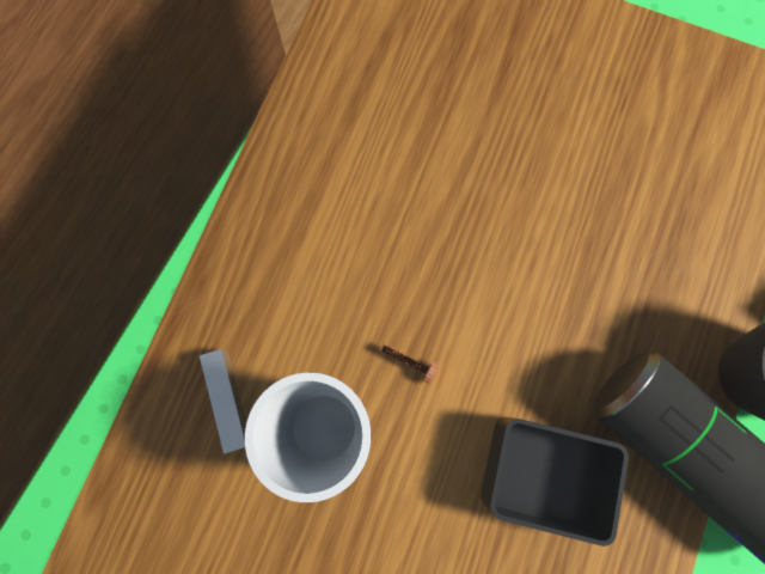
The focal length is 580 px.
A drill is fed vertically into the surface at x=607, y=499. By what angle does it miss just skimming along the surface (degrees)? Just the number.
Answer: 0
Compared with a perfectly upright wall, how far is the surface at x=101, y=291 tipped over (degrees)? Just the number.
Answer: 0
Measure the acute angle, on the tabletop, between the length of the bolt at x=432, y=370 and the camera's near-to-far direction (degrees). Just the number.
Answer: 63
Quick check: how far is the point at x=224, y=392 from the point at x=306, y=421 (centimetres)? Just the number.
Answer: 5
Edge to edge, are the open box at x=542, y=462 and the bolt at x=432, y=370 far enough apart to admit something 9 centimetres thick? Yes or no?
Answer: No
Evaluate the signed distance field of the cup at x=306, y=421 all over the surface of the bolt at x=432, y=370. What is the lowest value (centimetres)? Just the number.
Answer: 4
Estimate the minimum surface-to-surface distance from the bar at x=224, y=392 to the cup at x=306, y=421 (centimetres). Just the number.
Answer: 2
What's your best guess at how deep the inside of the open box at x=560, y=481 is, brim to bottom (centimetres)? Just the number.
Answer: 3
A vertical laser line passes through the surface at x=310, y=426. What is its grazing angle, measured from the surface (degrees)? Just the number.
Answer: 90
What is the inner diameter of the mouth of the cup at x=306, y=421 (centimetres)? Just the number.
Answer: 5
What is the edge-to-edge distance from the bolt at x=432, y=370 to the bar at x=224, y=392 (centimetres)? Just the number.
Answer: 9
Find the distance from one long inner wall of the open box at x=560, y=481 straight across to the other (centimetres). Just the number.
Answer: 5
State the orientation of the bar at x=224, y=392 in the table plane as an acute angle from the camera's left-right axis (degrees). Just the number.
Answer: 73
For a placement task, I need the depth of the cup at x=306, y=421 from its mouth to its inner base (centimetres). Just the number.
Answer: 8
